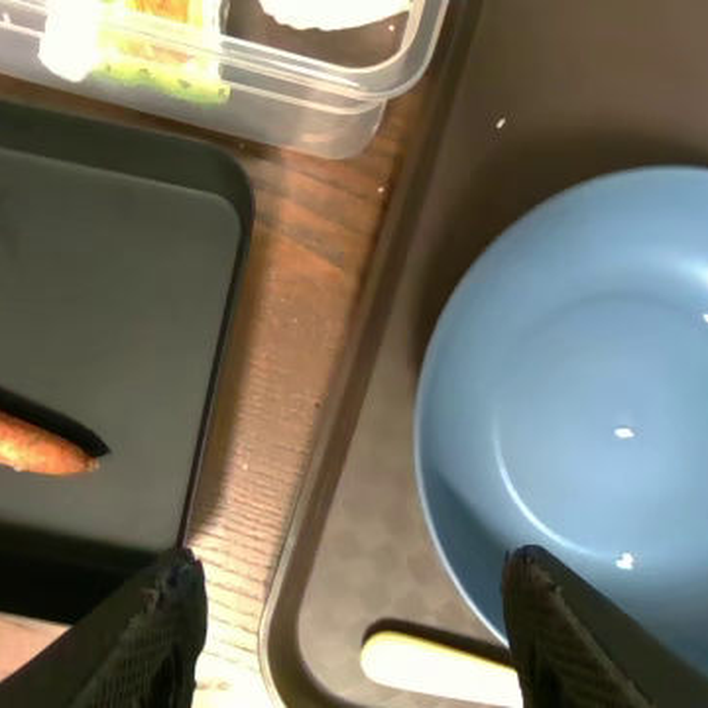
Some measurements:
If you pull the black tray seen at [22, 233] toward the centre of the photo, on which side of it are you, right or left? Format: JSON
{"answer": "right"}
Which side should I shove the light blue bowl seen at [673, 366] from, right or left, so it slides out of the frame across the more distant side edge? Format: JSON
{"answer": "right"}
